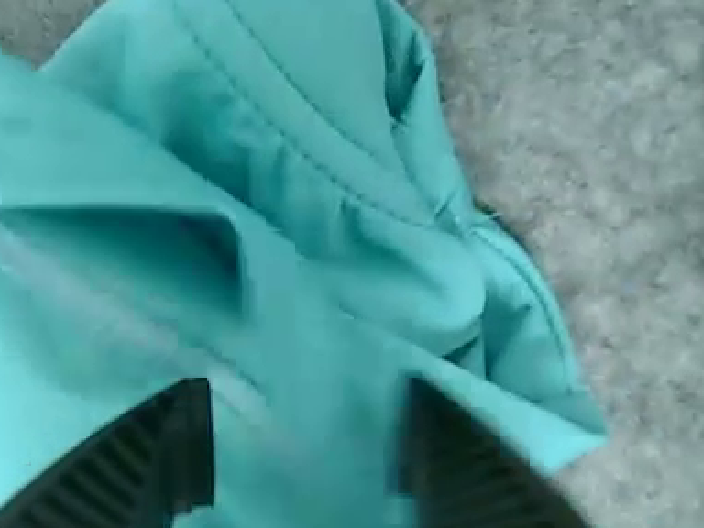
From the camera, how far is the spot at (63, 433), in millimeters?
The spot at (63, 433) is at a depth of 142 mm.
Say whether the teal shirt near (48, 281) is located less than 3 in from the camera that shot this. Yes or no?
No.
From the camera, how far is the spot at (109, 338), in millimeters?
In camera coordinates, the spot at (109, 338) has a depth of 136 mm.
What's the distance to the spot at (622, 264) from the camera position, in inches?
Seen from the camera, the spot at (622, 264) lies at a depth of 5.8 in.
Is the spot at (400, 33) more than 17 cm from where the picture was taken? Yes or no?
No.
